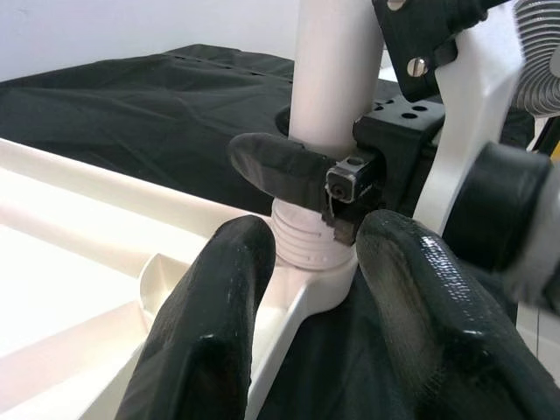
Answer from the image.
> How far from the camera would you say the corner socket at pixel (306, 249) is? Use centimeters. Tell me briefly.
18.2 centimetres.
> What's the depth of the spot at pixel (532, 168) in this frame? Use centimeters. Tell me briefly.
10.8 centimetres from the camera.
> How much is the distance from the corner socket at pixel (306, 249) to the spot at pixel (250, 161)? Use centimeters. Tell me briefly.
Roughly 5.5 centimetres in a straight line.
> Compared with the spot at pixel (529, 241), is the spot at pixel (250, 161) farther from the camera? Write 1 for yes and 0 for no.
1
